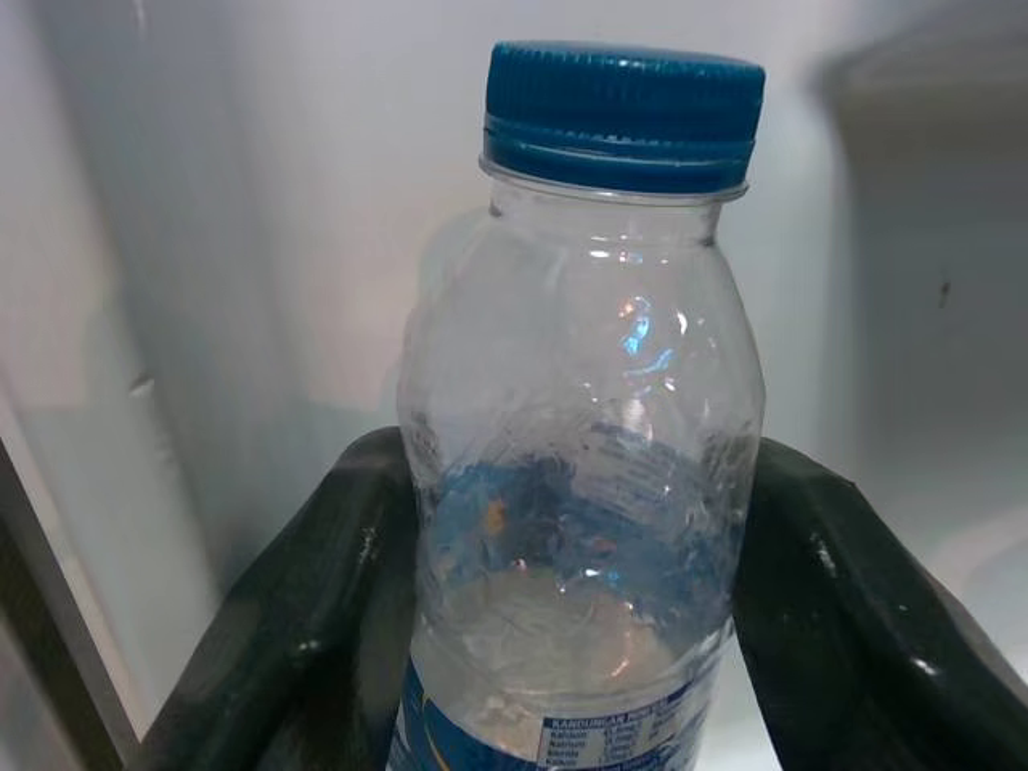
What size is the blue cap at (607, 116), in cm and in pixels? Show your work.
Actual size ≈ 2.8 cm
Opposite edges: (487, 106), (754, 129)
Size in the image = √((754 - 487)² + (129 - 106)²) = 268 px
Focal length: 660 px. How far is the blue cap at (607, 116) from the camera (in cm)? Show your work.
Depth = focal length · actual size / size in the image = 660 · 2.8 / 268 = 6.9 cm
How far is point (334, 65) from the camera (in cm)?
9.7
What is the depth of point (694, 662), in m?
0.083
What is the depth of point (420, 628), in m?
0.087
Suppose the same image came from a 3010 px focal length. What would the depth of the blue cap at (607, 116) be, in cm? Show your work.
Depth = focal length · actual size / size in the image = 3010 · 2.8 / 268 = 31.4 cm
